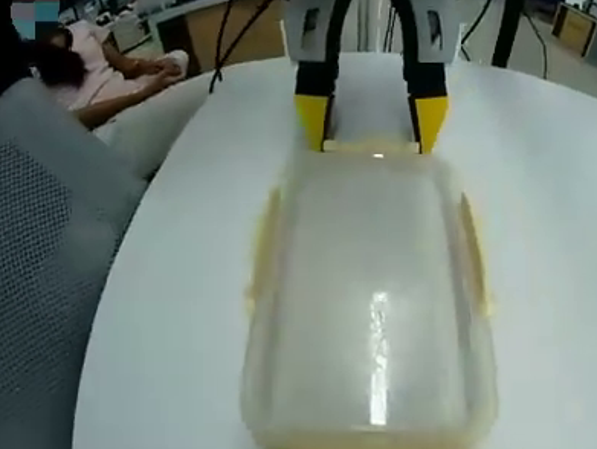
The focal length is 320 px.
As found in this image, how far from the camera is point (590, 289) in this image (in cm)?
13.5

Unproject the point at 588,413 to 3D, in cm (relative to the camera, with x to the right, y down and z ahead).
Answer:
(14.6, 8.9, 9.1)

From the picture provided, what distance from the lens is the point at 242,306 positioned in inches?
6.55

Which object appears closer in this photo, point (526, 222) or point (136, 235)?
point (526, 222)

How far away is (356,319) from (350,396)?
0.114ft

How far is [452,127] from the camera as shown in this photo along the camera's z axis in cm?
24.4

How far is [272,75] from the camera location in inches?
13.81

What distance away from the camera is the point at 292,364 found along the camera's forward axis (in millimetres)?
128

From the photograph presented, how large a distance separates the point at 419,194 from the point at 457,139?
0.303 feet

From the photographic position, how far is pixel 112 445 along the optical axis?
0.127m

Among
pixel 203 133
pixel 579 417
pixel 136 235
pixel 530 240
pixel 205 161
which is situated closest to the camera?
pixel 579 417

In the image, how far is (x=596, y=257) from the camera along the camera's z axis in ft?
0.485

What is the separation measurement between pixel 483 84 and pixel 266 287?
0.326 m

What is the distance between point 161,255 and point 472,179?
0.217 meters

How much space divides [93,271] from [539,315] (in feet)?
1.007

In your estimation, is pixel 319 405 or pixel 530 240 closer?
pixel 319 405

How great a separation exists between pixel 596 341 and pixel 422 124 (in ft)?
0.552

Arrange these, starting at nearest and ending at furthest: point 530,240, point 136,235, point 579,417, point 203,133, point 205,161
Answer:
point 579,417 → point 530,240 → point 136,235 → point 205,161 → point 203,133

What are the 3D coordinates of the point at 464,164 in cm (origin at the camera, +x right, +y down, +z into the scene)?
(11.8, -5.0, 21.2)

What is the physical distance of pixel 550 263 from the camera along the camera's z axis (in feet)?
0.495

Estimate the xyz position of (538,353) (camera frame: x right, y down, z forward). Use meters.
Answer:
(0.121, 0.061, 0.120)

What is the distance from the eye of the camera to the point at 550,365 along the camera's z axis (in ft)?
0.373

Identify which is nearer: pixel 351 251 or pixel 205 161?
pixel 351 251
